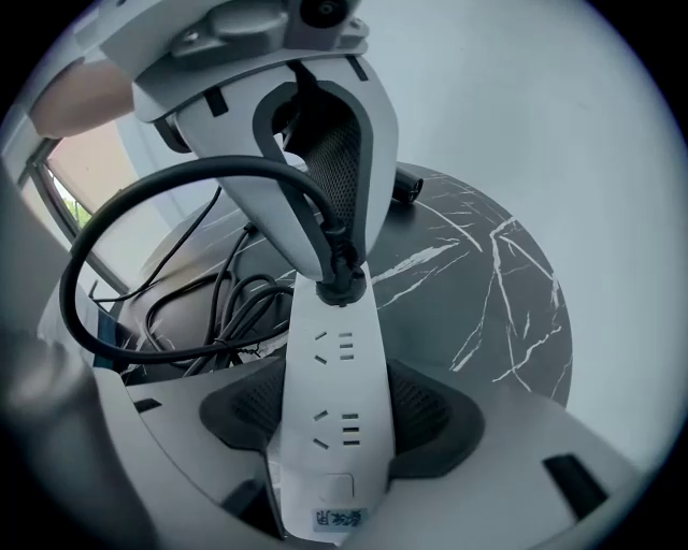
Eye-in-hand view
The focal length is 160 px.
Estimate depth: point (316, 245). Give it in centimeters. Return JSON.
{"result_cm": 6.9}
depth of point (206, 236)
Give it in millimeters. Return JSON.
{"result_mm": 234}
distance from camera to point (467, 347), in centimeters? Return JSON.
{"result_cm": 10.2}
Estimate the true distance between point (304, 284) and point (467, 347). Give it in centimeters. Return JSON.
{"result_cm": 13.5}
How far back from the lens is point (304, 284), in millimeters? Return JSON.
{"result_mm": 119}
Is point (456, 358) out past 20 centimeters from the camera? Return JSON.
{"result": false}
